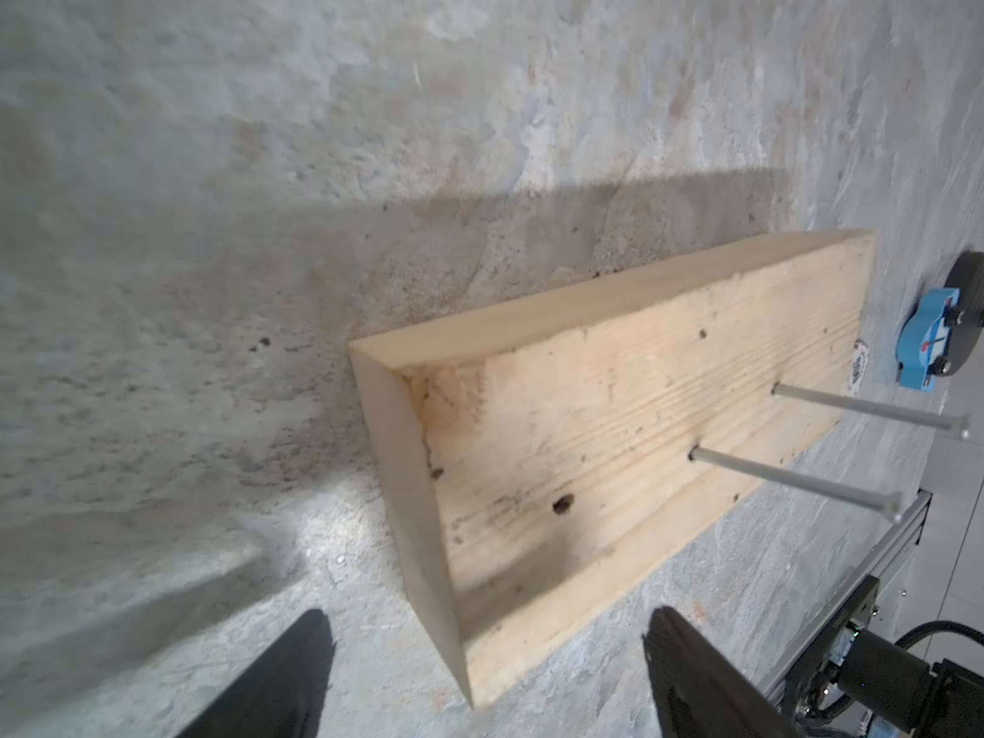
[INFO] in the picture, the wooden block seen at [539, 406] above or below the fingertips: above
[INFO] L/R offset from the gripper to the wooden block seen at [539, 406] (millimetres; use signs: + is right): 10
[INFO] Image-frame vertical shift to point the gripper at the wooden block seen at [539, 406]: up
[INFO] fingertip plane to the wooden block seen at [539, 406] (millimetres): 11
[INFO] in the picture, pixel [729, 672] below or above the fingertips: below
